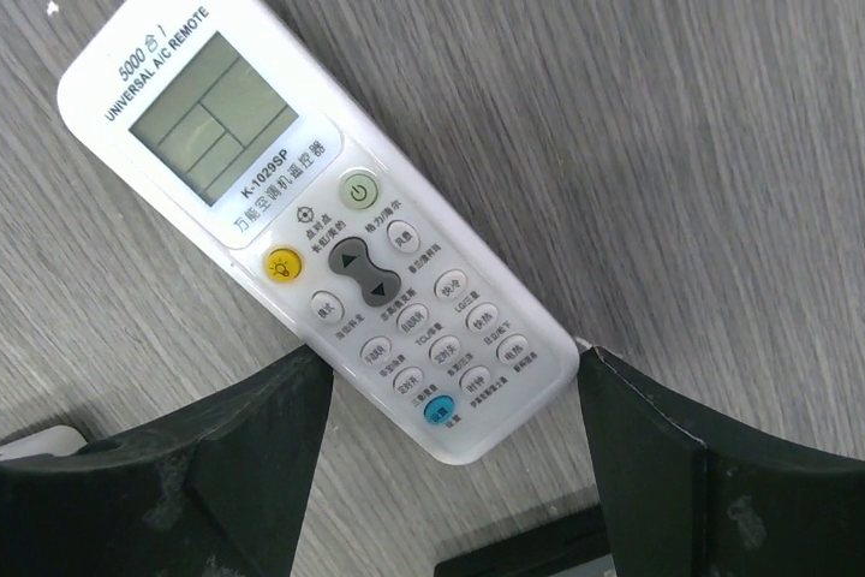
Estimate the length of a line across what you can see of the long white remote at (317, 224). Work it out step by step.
Actual span ≈ 4.8 cm
Opposite edges: (253, 294), (392, 143)
Span in pixels = √((392 - 253)² + (294 - 143)²) = 205 px
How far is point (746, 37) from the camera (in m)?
0.132
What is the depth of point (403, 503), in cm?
17.1
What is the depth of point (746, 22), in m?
0.131
